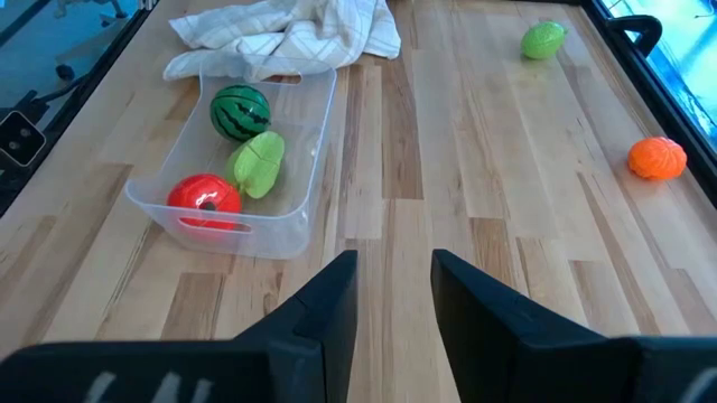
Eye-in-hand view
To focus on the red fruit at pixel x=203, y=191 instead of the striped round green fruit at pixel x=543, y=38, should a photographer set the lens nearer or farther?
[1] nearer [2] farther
1
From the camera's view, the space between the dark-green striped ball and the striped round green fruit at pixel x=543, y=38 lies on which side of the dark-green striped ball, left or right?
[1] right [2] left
1
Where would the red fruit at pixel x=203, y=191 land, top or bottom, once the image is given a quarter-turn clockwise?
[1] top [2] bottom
1
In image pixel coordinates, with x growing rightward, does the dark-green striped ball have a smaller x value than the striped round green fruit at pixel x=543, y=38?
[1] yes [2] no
1
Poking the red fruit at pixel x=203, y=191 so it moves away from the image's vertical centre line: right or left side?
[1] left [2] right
2
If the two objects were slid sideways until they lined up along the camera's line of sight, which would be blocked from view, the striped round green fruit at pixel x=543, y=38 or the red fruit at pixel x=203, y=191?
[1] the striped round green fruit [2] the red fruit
1
